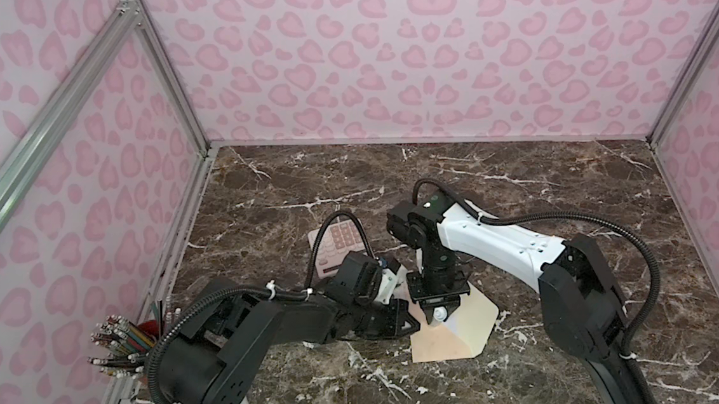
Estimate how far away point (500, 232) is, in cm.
63.1
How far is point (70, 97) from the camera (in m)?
0.76
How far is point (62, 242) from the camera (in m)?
0.79
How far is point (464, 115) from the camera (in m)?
1.22
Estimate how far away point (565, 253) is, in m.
0.59
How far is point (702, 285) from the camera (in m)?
0.97
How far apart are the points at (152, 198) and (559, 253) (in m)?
0.90
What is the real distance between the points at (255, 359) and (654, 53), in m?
1.04
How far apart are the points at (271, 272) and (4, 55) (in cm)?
56.8
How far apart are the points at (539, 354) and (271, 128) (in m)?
0.83
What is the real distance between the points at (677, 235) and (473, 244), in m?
0.64
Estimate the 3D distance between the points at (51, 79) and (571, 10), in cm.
97.5
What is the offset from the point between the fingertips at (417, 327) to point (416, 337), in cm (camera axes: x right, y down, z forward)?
-0.3, 1.7, -0.6
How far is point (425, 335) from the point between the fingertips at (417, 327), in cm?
2.1
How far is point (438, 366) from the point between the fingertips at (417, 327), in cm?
8.0
